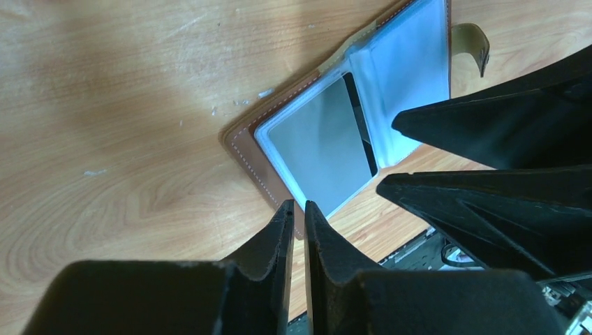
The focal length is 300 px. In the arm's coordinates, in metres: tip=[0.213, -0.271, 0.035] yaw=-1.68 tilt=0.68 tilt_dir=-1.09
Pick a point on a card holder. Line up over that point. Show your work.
Card holder: pixel (315, 142)
Spot straight below the gripper: (270, 179)
Gap right in the picture ≈ 0.024 m
Gap up in the picture ≈ 0.020 m
Picture right, in the arm's axes = (cos(yaw), sin(yaw)) = (cos(-1.68), sin(-1.68)) = (-0.109, -0.994)
Picture up, in the arm's axes = (-sin(yaw), cos(yaw)) = (0.994, -0.109)
Move = gap right * picture right + gap up * picture up = 0.024 * (-0.109, -0.994) + 0.020 * (0.994, -0.109) = (0.017, -0.026) m
Target = tip + move = (0.213, -0.271) + (0.017, -0.026) = (0.230, -0.297) m
Distance to move = sqrt(0.017^2 + (-0.026)^2) = 0.031 m
Already lined up (within 0.02 m)? 0.031 >= 0.02, so no
